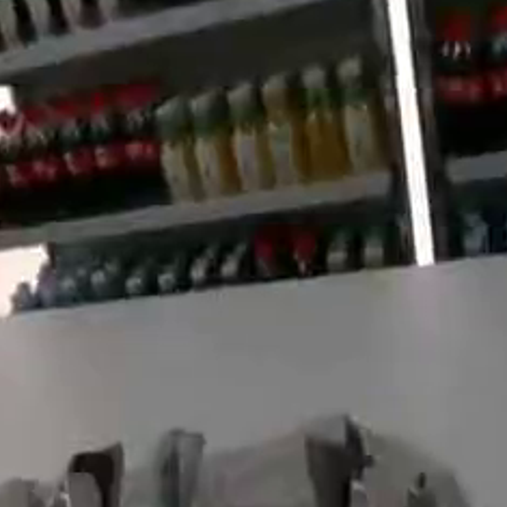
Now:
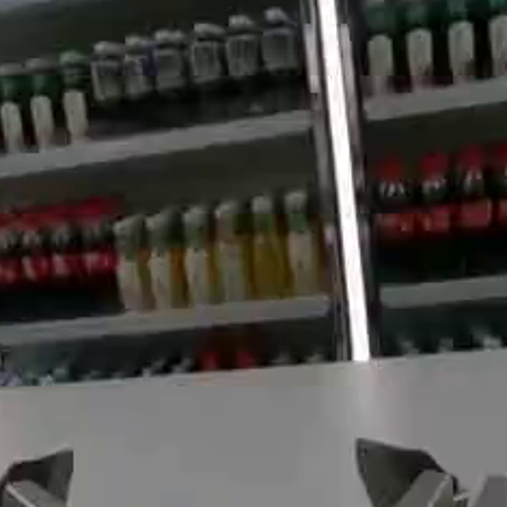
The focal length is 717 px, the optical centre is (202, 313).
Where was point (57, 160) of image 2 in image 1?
[90, 43]
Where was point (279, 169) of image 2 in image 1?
[331, 35]
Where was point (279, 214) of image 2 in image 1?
[332, 87]
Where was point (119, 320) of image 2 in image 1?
[168, 212]
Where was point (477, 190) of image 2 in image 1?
out of view
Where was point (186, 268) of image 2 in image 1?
[235, 153]
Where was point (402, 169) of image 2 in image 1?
[469, 24]
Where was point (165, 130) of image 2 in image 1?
[202, 1]
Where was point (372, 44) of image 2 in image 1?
out of view
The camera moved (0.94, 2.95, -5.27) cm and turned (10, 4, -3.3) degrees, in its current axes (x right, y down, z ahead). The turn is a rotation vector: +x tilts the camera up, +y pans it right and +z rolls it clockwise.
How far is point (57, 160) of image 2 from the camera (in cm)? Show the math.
Same point in image 1: (90, 43)
Lens distortion: small
With the camera's turn undone = (90, 43) rotated by (-10, -4, 3.3) degrees = (57, 169)
Parallax in y = 169 - 160 = 9 px, too small to triangulate
Depth by eye ≈ 149.5 cm
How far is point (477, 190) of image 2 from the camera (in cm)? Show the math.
Same point in image 1: out of view, so can't triangulate
Depth by eye ≈ 134.0 cm
